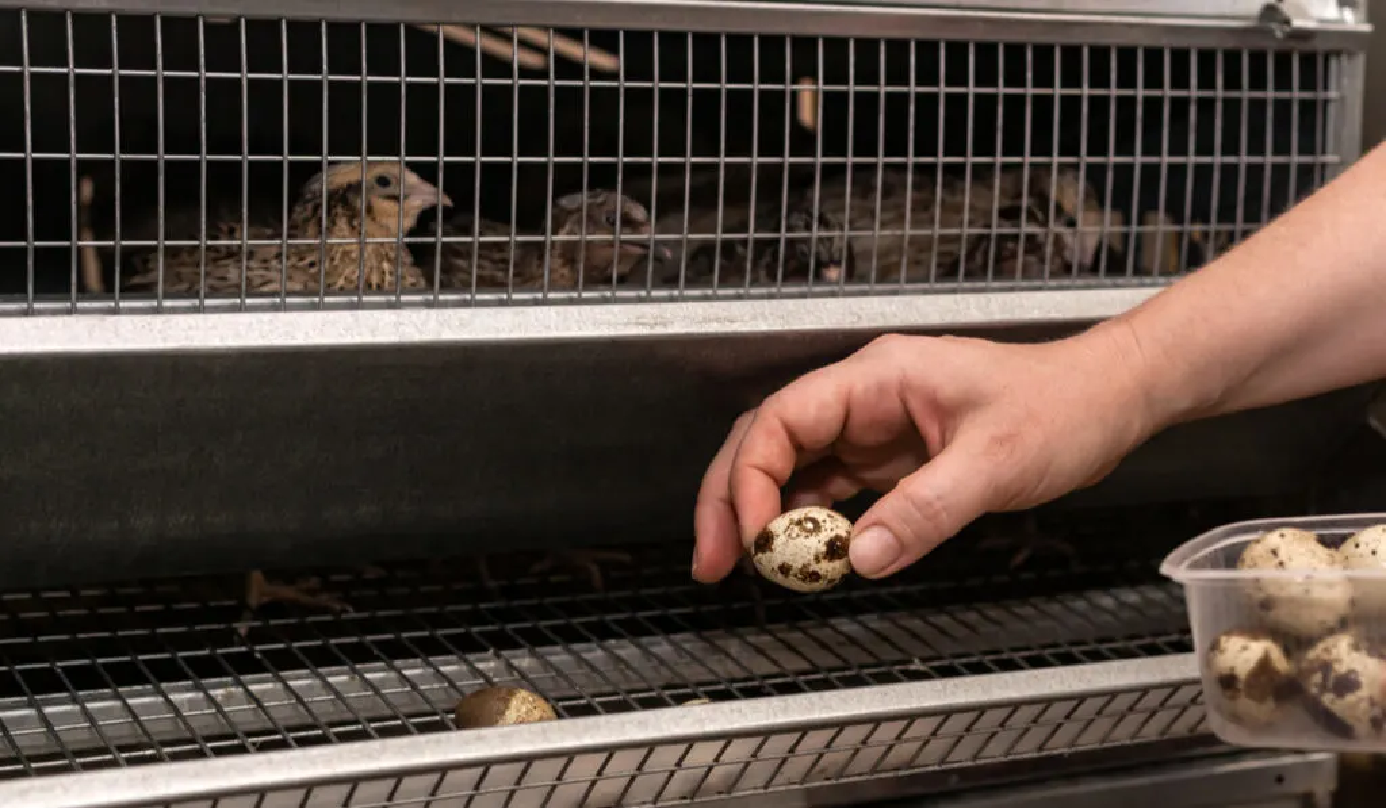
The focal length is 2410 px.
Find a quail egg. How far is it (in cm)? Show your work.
Pixel: (804, 550)
Edge pixels: (751, 560), (850, 539)
Size in pixels = sqrt((850 - 751)^2 + (560 - 539)^2) = 101 px
Physical size: about 3.2 cm
Distance from the camera = focal length * physical size / size in pixels = 2410 * 3.2 / 101 = 76.4 cm
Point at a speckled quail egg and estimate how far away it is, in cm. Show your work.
Pixel: (1295, 590)
Edge pixels: (1260, 536), (1335, 630)
Size in pixels = sqrt((1335 - 1260)^2 + (630 - 536)^2) = 120 px
Physical size: about 3.2 cm
Distance from the camera = focal length * physical size / size in pixels = 2410 * 3.2 / 120 = 64.3 cm
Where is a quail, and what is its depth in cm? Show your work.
Pixel: (316, 225)
Edge pixels: (127, 286), (450, 203)
Size in pixels = sqrt((450 - 127)^2 + (286 - 203)^2) = 333 px
Physical size: about 12.4 cm
Distance from the camera = focal length * physical size / size in pixels = 2410 * 12.4 / 333 = 89.7 cm
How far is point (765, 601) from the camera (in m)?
0.934
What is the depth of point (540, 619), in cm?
90.9
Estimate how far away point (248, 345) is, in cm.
72.9
